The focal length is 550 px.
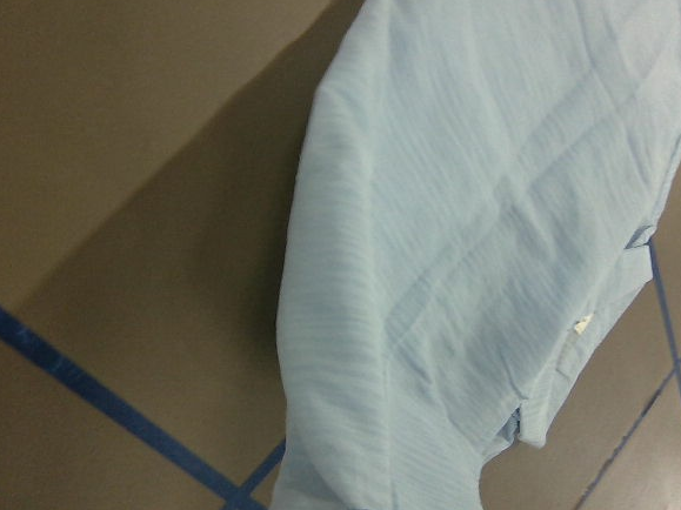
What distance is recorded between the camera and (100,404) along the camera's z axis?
0.234 metres

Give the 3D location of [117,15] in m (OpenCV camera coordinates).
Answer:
(-0.088, -0.094, 0.213)

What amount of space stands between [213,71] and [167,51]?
0.067 ft

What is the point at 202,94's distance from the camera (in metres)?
0.236

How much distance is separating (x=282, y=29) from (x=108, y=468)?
21.1 cm

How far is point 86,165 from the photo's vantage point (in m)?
0.215

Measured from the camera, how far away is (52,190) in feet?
0.689

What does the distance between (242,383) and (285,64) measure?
155 mm

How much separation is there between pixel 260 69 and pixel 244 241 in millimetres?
79

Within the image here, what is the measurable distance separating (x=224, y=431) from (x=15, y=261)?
0.125m

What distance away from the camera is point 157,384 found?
247 mm

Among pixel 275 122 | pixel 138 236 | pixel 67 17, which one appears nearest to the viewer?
pixel 67 17

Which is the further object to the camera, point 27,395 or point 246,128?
point 246,128

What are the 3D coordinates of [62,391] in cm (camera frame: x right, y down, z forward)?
(-11.5, 5.7, 22.4)

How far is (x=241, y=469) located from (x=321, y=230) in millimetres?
139

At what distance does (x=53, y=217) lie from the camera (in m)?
0.212

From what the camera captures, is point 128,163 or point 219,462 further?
point 219,462

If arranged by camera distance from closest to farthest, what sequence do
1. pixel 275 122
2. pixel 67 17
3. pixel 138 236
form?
pixel 67 17
pixel 138 236
pixel 275 122

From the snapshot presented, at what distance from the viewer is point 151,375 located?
244mm

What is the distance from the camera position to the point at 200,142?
0.239 metres

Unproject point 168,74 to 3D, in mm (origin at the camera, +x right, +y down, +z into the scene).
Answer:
(-72, -75, 227)

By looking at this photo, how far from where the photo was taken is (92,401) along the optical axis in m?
0.232

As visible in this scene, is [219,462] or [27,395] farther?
[219,462]
